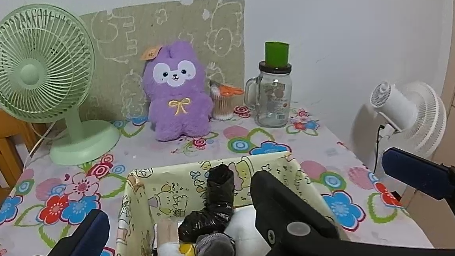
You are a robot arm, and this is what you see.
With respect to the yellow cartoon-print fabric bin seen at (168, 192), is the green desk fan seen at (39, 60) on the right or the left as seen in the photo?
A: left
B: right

A: left

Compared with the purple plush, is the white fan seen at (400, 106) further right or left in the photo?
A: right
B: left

A: right

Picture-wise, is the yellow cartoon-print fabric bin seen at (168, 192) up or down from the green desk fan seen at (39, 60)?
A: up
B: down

B: down

